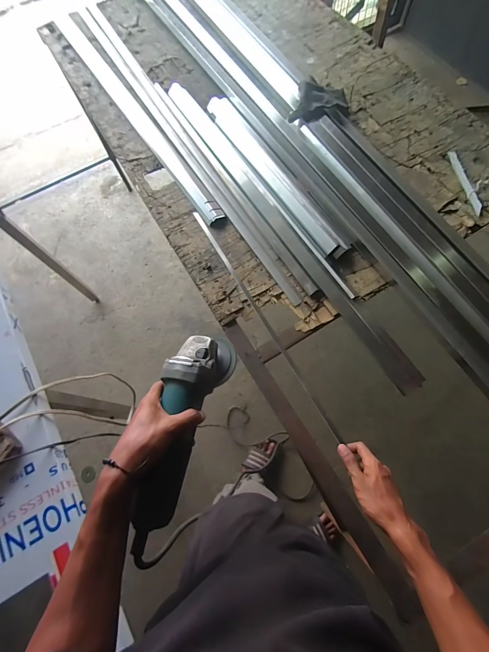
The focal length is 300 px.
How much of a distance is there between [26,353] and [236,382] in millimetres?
888

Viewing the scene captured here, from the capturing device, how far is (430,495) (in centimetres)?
115.1

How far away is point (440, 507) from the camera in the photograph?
44.10 inches

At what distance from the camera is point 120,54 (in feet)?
3.363

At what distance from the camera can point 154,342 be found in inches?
58.77

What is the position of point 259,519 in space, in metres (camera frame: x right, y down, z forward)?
(0.025, 0.328, 0.509)

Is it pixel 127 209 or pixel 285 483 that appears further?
pixel 127 209

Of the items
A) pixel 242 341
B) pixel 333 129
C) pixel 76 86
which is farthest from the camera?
pixel 76 86

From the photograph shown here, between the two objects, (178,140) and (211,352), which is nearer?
(211,352)

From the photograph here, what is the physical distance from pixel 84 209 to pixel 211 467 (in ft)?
5.316

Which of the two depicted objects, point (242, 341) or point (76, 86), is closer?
point (242, 341)

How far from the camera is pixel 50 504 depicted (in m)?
0.546

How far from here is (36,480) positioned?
562 mm

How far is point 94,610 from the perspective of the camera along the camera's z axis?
0.301 meters

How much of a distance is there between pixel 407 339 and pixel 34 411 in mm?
1350

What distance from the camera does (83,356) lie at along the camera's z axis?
1.425 m

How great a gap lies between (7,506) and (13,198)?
195.2 centimetres

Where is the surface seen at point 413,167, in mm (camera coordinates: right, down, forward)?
(455, -428, 806)

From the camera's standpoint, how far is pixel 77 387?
1532mm

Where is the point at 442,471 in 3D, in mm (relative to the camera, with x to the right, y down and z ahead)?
(763, 560, 1152)

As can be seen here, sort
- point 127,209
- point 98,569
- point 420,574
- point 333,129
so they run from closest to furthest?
point 98,569, point 420,574, point 333,129, point 127,209

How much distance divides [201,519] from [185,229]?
65.8 cm

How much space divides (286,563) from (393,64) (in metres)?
1.302
